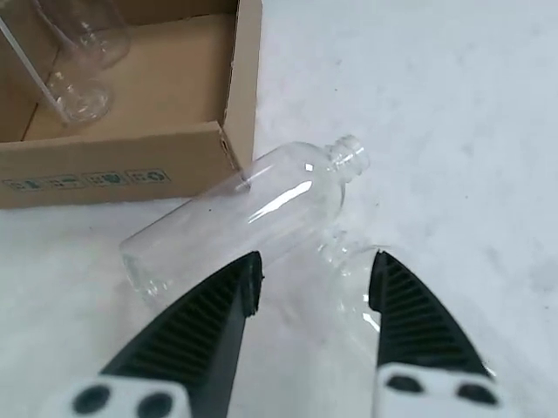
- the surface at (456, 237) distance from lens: 18.2 centimeters
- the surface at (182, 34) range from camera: 27.6 centimeters
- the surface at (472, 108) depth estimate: 21.4 centimeters
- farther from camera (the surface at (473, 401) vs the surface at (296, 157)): The surface at (296, 157)
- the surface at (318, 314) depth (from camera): 17.5 centimeters
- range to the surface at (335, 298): 17.7 centimeters
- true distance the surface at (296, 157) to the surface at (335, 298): 7.6 centimeters
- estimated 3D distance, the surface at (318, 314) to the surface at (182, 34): 21.2 centimeters
